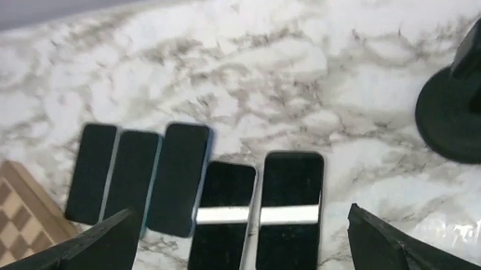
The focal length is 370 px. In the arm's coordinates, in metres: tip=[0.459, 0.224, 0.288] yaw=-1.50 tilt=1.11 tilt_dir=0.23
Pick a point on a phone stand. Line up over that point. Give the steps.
Phone stand: pixel (476, 107)
Going straight down, the gripper lands at: (331, 237)
Offset right in the picture ≈ 0.154 m
Offset up in the picture ≈ 0.120 m
Picture right, in the arm's axes = (cos(yaw), sin(yaw)) = (cos(-1.50), sin(-1.50)) = (0.071, -0.997)
Picture up, in the arm's axes = (-sin(yaw), cos(yaw)) = (0.997, 0.071)
Move = offset right · picture right + offset up · picture up = 0.154 · (0.071, -0.997) + 0.120 · (0.997, 0.071) = (0.131, -0.145) m
Target = tip + move = (0.459, 0.224) + (0.131, -0.145) = (0.590, 0.079) m
Distance to move = √(0.131² + (-0.145)²) = 0.195 m
Lined up already (within 0.02 m)? 0.195 ≥ 0.02, so no
